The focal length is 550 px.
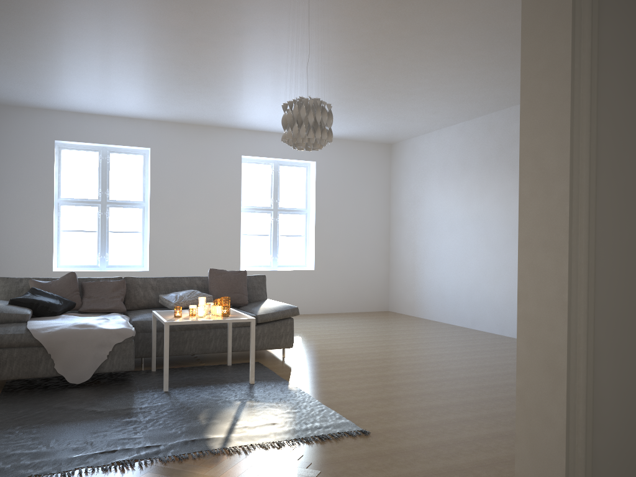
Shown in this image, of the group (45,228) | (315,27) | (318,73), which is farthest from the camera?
(45,228)

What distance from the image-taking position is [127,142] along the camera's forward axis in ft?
24.7

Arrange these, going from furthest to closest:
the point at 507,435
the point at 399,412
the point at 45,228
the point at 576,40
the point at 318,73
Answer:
the point at 45,228, the point at 318,73, the point at 399,412, the point at 507,435, the point at 576,40

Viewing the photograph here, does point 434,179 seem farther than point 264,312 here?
Yes

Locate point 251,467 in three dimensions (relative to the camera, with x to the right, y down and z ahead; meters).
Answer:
(-0.32, 1.05, 2.62)

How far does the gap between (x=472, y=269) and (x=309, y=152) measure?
3.12 metres

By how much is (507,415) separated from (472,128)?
15.5 feet

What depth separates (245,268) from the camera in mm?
8437

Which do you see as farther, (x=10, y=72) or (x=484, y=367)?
(x=10, y=72)

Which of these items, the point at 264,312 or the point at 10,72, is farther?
the point at 10,72

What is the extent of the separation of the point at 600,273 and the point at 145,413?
296cm

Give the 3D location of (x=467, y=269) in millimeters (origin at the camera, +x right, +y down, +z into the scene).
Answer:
(2007, 304, 7399)

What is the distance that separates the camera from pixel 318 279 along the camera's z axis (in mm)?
8712

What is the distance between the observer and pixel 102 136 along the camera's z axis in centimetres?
742

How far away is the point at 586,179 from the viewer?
1149 mm

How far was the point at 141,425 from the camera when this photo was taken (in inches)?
126

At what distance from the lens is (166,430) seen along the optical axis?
3.11 metres

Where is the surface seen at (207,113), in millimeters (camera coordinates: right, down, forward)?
(-1460, -1754, 7251)

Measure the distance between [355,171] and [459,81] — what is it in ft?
11.2

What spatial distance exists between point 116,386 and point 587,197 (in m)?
3.75

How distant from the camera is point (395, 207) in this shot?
9090 mm

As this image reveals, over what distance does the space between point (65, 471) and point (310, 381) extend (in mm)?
2115

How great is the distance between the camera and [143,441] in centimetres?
293
